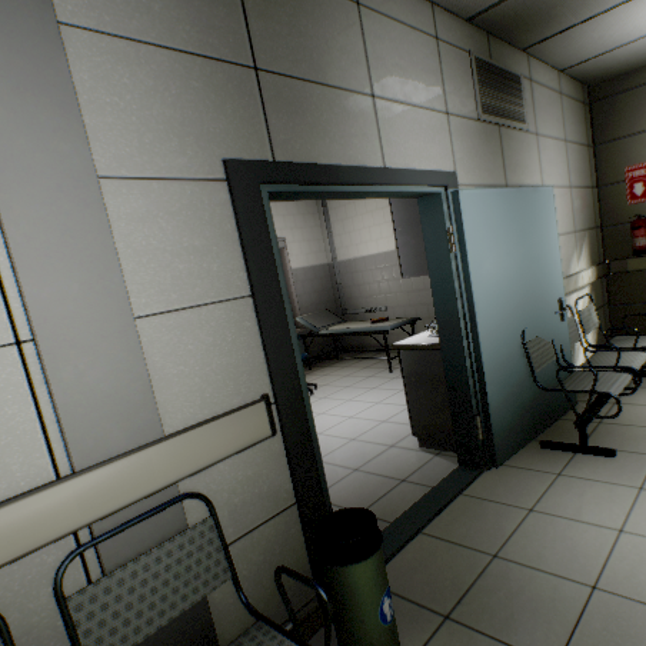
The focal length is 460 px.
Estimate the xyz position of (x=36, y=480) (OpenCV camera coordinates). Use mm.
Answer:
(-869, 488, 1466)

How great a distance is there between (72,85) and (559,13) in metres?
3.64

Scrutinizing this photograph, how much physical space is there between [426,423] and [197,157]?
286cm

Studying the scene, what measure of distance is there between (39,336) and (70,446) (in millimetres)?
356

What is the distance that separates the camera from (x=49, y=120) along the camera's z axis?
1.53 m

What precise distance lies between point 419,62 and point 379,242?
5.22 metres

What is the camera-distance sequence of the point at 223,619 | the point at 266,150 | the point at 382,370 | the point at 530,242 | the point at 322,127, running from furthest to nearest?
the point at 382,370, the point at 530,242, the point at 322,127, the point at 266,150, the point at 223,619

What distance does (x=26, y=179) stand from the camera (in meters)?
1.48

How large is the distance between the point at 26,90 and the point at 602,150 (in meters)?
6.00

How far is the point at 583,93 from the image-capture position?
5.31 metres

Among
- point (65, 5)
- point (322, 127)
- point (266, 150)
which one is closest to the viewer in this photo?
point (65, 5)

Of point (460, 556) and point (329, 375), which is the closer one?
point (460, 556)

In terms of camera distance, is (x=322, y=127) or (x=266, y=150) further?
(x=322, y=127)

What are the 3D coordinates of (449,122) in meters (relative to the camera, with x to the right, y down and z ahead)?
(0.91, -1.41, 3.21)

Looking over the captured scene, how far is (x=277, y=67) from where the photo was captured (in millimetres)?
2196

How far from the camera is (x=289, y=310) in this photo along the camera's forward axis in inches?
84.8

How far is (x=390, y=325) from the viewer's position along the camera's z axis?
22.6 ft

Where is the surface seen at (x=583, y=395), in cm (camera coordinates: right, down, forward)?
(265, 73, 439)

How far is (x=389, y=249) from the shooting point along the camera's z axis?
8.06 m

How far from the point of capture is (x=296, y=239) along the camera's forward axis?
344 inches

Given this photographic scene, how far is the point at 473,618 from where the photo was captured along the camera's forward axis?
200 centimetres

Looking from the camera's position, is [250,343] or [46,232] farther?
[250,343]

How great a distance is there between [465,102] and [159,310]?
9.22ft
